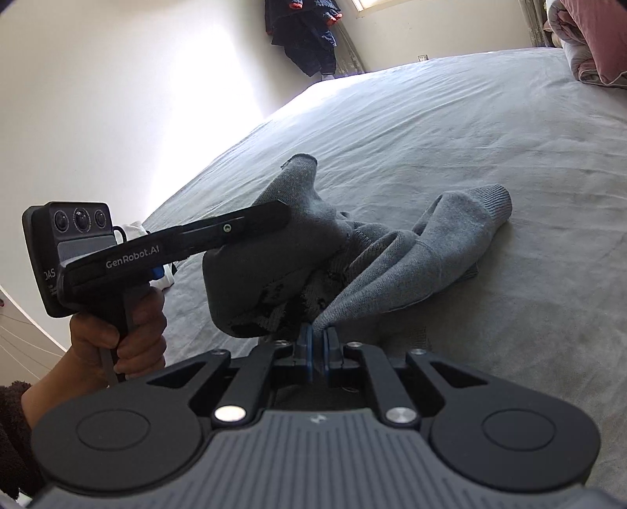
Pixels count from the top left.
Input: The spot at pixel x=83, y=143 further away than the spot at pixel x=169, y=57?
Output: no
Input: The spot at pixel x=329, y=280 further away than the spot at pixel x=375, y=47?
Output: no
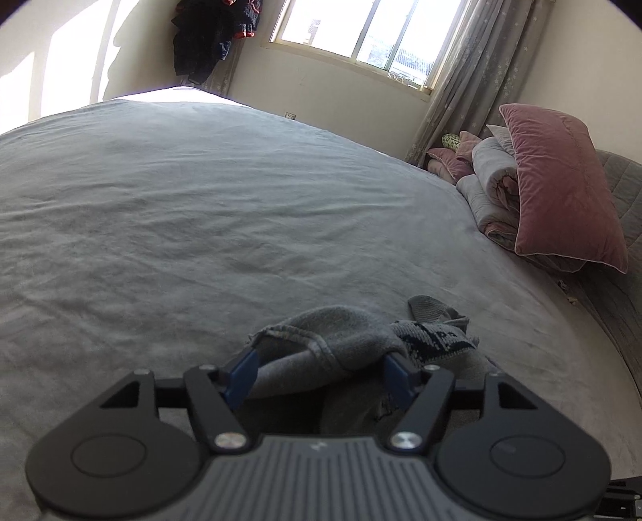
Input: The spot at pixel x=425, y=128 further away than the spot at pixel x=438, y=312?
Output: yes
